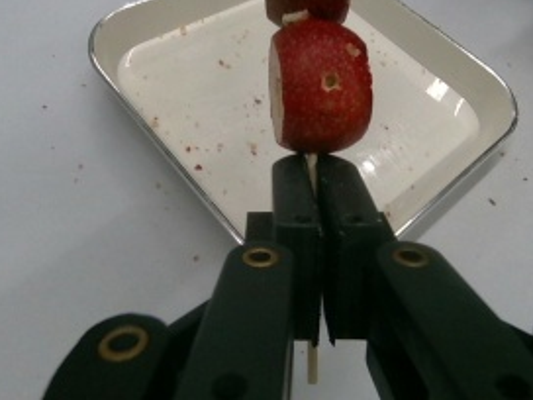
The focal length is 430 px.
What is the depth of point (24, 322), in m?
0.13
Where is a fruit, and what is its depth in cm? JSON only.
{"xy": [320, 69], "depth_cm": 8.2}
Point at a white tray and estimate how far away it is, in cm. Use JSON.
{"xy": [179, 44], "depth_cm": 20.4}
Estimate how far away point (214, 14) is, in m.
0.22
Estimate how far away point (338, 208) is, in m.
0.08
